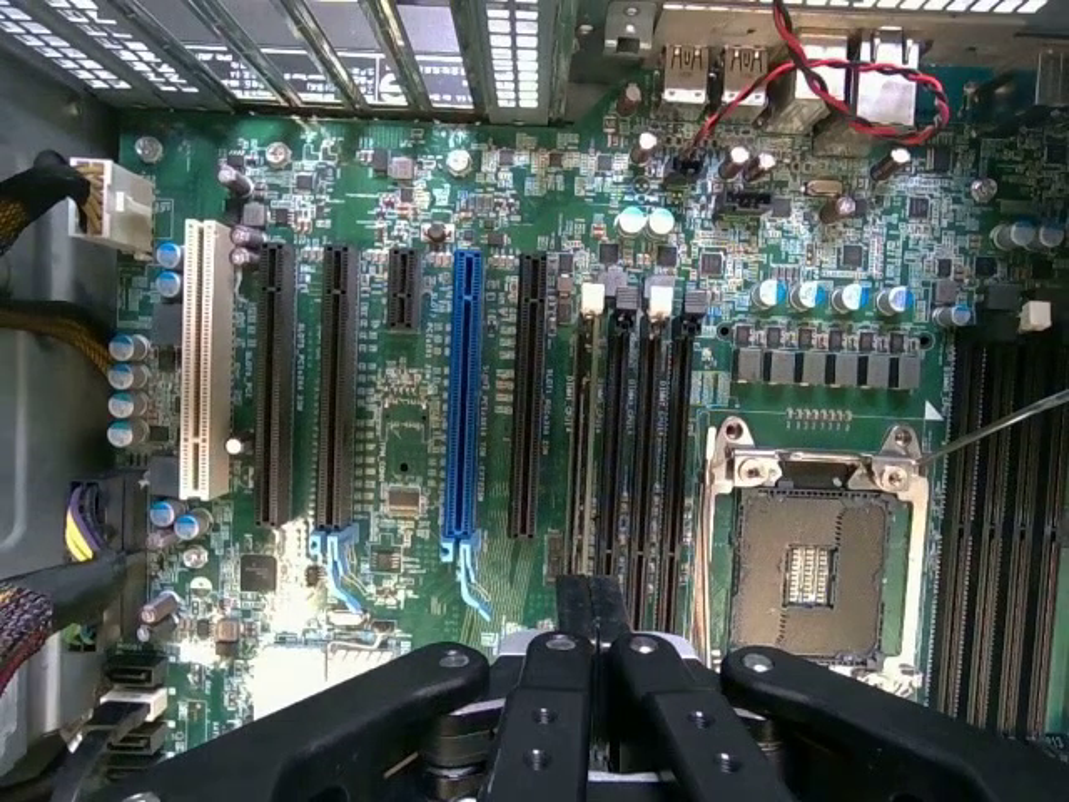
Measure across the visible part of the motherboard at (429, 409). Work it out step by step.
Physical size: about 26.6 cm
Edges: (123, 429), (955, 375)
Apparent size = sqrt((955 - 123)^2 + (429 - 375)^2) = 834 px
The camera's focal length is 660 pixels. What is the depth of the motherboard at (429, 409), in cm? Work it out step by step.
Distance from the camera = focal length * physical size / apparent size = 660 * 26.6 / 834 = 21.1 cm
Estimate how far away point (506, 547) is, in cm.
21.4
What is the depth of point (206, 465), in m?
0.197
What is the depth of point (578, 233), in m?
0.209
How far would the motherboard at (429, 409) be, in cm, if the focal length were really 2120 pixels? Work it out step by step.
Distance from the camera = focal length * physical size / apparent size = 2120 * 26.6 / 834 = 67.6 cm
